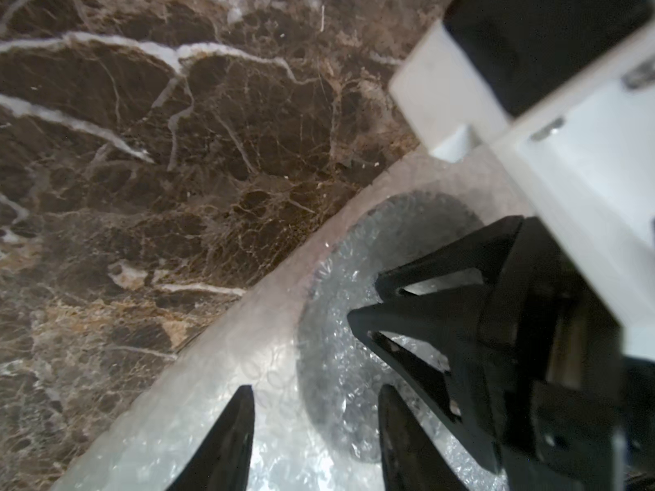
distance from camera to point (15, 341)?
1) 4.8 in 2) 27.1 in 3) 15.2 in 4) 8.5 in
1
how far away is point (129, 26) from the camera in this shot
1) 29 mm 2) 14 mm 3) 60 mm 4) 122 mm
4
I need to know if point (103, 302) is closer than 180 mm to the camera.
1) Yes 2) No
1
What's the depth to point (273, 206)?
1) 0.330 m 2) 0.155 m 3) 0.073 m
2
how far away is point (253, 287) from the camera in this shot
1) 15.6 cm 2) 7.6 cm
1
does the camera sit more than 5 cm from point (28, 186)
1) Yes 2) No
1
